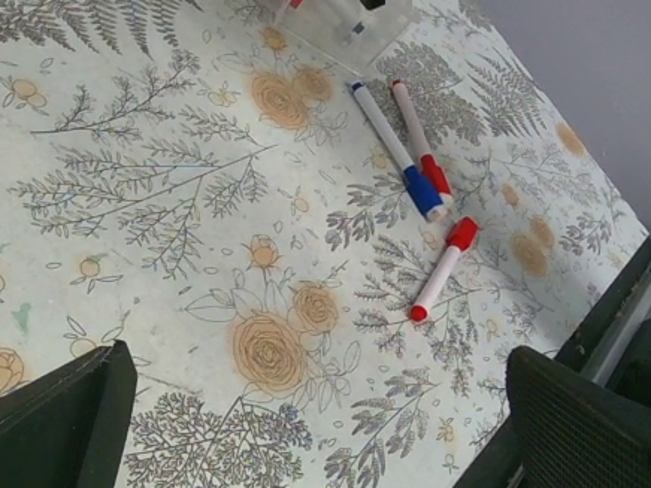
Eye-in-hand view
The camera is separated from the red marker at x=460, y=236 by 42.1 cm.
To grasp the red marker at x=460, y=236, the jaws have to slide right.
